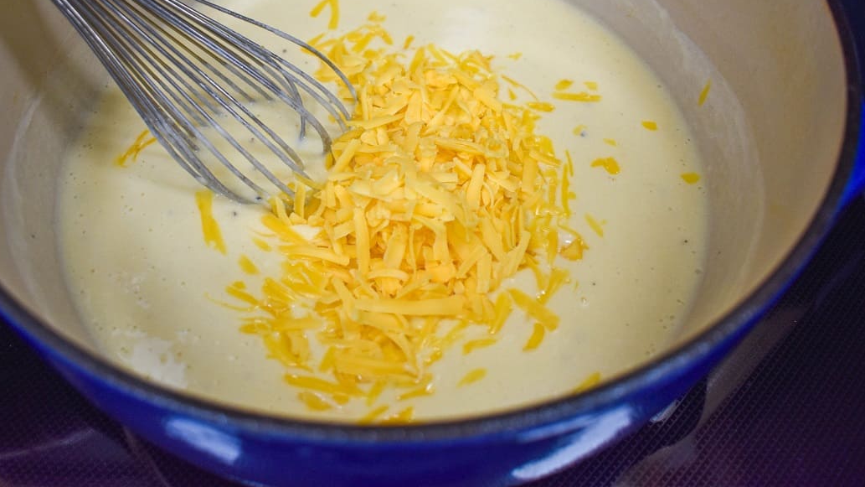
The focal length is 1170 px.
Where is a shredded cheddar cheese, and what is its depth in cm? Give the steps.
Pixel: (412, 224)
Opposite edges: (327, 407), (491, 58)
Apparent span = √((491 - 327)² + (407 - 58)²) = 386 px
Actual span ≈ 11.2 cm
Depth = focal length × actual span / apparent span = 1170 × 11.2 / 386 = 33.9 cm
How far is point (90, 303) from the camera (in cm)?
35.0
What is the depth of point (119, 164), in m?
0.384
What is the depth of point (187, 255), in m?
0.358
